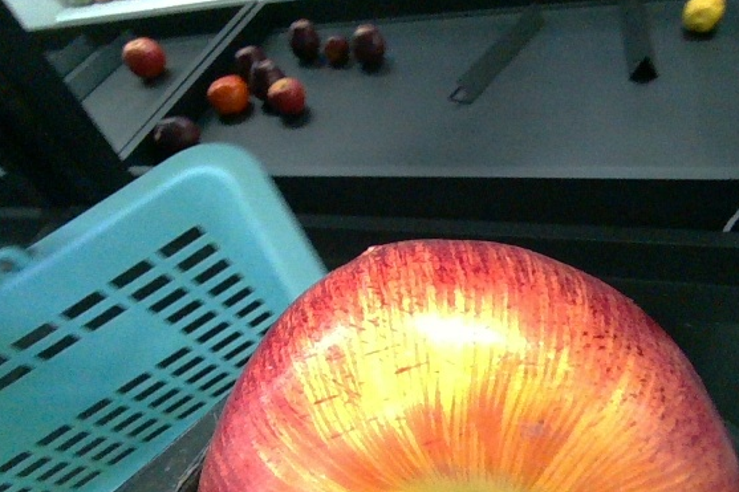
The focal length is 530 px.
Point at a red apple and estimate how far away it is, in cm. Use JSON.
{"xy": [474, 431], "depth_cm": 5.8}
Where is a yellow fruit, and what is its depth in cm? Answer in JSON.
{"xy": [705, 8], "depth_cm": 97.7}
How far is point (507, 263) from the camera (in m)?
0.07
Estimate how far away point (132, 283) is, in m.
0.29
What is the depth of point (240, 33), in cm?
130.6
